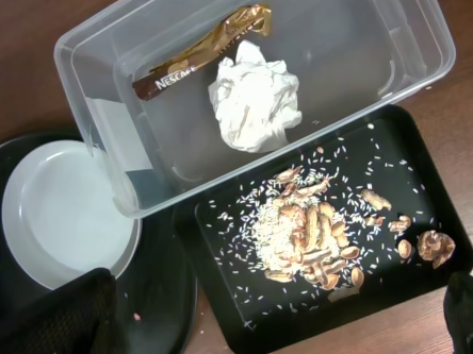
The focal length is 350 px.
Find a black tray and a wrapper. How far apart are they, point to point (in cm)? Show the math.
Black tray: pixel (420, 185), depth ~ 37.0 cm
Wrapper: pixel (197, 48), depth ~ 38.5 cm
Offset across the image ~ 28.6 cm
Depth offset = 38.5 - 37.0 = 1.5 cm
Total distance = sqrt(offset across the image**2 + depth offset**2) = sqrt(28.6**2 + 1.5**2) = 28.6 cm
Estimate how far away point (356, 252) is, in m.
0.38
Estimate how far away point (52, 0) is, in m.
0.44
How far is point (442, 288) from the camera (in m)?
0.37
